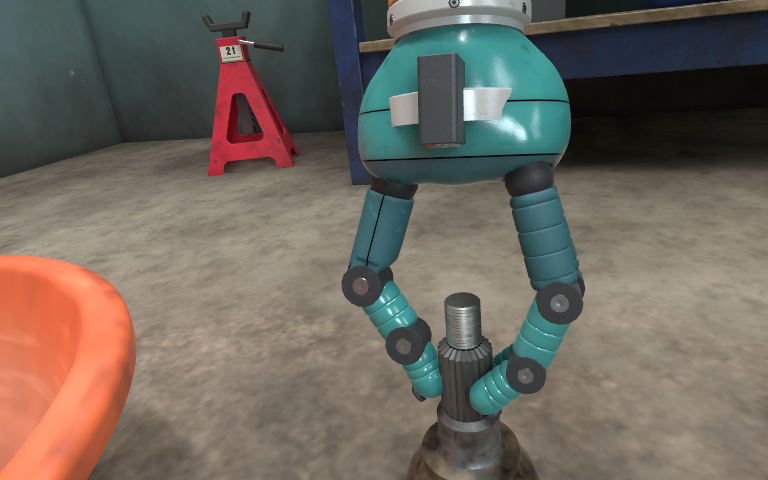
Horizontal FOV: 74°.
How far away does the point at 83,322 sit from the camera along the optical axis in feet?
0.836

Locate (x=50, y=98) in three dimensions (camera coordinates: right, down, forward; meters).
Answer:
(-1.015, -0.431, 1.558)

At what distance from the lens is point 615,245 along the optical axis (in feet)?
1.939

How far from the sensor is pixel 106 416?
0.630ft

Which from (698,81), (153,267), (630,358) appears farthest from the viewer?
(698,81)

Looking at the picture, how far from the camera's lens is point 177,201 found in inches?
38.78

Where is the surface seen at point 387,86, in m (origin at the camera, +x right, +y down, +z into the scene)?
(0.001, -0.063, 0.210)

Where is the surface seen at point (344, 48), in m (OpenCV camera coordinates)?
(-0.067, -0.324, 0.865)

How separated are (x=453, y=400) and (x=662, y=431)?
179 millimetres

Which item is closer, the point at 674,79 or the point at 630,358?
the point at 630,358

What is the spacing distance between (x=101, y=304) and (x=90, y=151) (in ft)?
5.513

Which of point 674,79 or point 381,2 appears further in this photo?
point 381,2

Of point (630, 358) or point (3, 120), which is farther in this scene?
point (3, 120)

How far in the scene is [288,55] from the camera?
1.517 meters

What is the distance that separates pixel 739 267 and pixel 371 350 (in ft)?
1.243

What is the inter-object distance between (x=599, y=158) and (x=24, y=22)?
1.604m

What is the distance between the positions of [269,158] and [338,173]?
30.2cm

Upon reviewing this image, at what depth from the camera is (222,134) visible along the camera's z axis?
1144mm

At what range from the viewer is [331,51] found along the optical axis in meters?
1.475

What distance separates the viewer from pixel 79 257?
0.747m

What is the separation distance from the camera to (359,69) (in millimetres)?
872

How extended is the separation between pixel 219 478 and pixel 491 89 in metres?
0.290

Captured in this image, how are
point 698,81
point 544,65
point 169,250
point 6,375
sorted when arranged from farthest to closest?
point 698,81 > point 169,250 > point 6,375 > point 544,65
